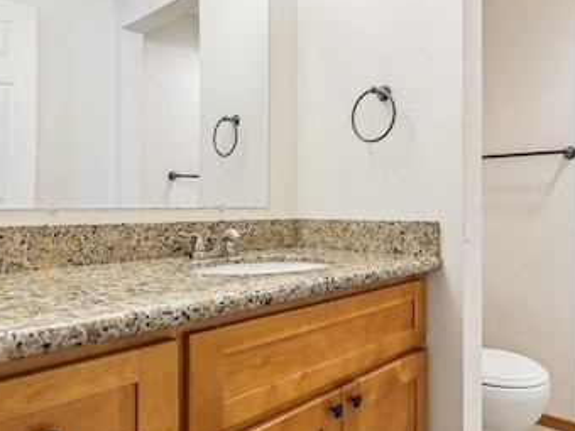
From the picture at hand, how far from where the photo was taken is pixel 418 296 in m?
1.23

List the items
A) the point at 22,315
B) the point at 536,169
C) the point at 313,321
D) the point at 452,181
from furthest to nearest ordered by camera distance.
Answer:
the point at 536,169
the point at 452,181
the point at 313,321
the point at 22,315

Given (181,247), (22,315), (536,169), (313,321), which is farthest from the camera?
(536,169)

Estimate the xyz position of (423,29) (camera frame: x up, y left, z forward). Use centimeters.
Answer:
(54, -40, 130)

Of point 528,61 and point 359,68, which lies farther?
point 528,61

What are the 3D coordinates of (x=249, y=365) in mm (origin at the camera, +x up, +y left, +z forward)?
(-270, 61, 856)

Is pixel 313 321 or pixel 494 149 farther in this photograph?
pixel 494 149

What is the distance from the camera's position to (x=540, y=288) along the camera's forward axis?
2121mm

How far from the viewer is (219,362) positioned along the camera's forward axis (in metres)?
0.81

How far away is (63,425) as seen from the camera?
649 mm

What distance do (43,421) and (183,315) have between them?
8.2 inches

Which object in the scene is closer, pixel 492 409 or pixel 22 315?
pixel 22 315

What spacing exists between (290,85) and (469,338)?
1.07 meters

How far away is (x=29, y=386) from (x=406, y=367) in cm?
86

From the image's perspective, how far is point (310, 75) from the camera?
1.68 m

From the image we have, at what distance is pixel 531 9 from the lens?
7.07 ft

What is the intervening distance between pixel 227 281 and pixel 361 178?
0.68 m

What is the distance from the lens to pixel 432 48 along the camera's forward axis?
1280 millimetres

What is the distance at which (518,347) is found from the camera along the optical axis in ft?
7.25

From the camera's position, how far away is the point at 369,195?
1.45 m

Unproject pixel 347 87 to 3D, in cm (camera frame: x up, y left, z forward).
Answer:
(43, -21, 154)

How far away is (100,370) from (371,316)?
0.61 m

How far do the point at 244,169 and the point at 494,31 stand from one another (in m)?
1.63
